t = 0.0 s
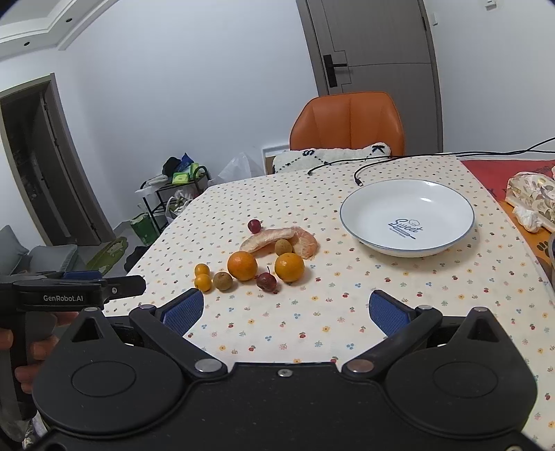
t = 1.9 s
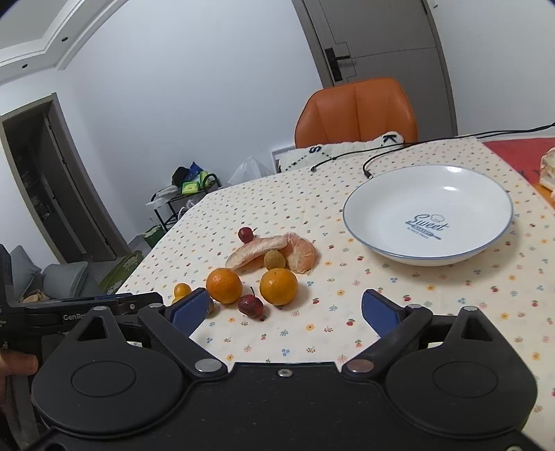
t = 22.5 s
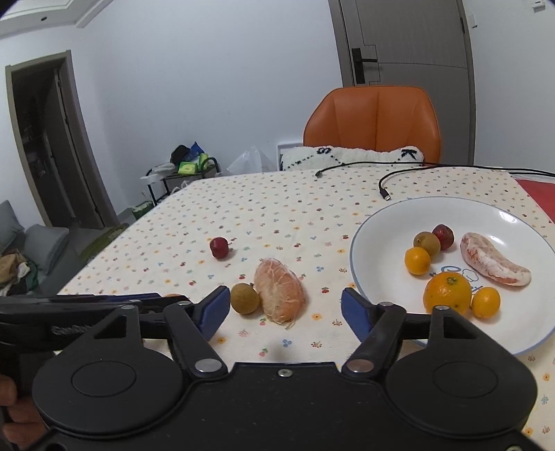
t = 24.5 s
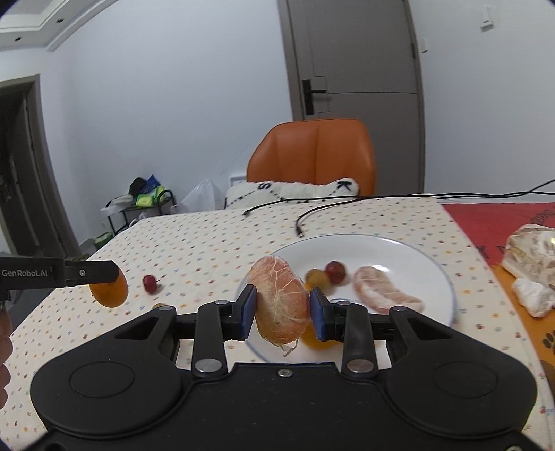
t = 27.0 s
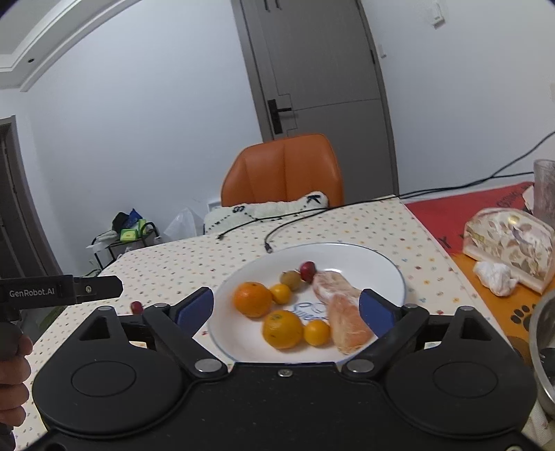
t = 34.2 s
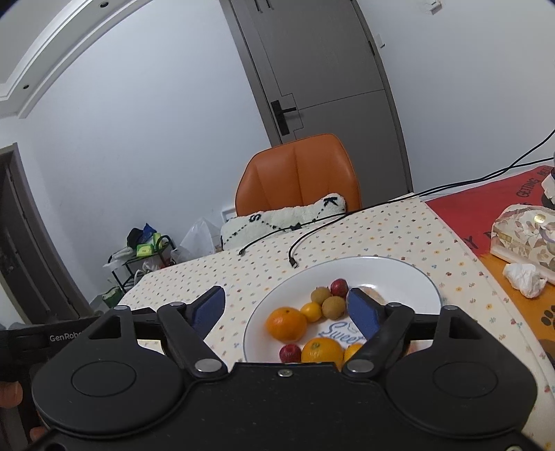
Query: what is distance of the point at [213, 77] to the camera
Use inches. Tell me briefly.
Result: 57.4 inches or so.
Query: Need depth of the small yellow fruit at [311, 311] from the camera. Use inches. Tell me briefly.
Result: About 10.9 inches.
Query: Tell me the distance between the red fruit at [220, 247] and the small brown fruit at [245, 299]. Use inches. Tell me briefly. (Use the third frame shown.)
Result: approx 3.9 inches
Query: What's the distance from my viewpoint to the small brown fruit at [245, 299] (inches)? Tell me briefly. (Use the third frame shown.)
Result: 8.1 inches.
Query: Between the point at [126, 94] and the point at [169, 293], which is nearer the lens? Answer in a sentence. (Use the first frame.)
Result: The point at [169, 293] is closest.
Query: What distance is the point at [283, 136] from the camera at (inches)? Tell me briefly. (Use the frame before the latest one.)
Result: Around 63.6 inches.
